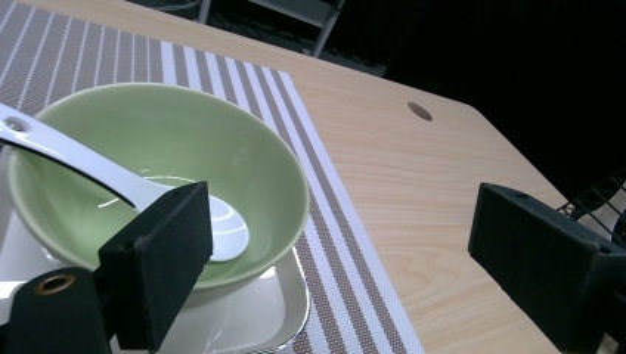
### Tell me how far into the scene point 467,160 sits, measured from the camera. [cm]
48.1 cm or so.

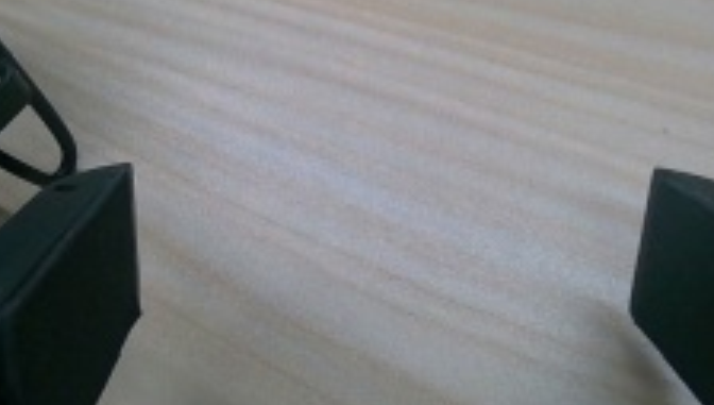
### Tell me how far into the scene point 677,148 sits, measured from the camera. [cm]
12.9 cm or so.

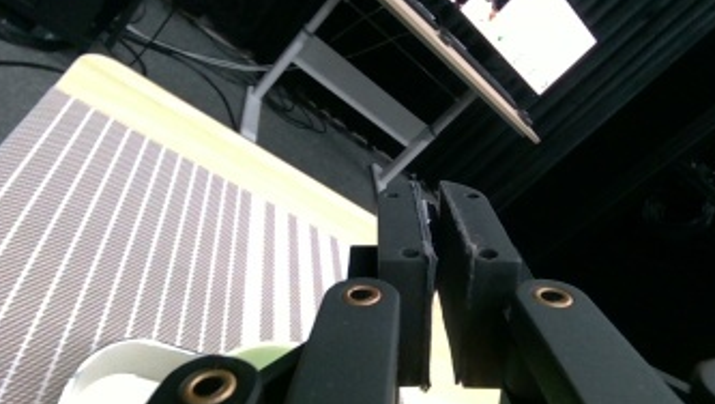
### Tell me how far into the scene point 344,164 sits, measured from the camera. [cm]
216.6 cm or so.

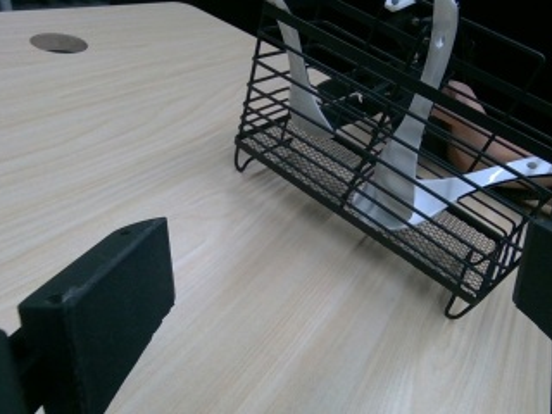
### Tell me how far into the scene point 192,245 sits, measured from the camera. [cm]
24.1 cm or so.

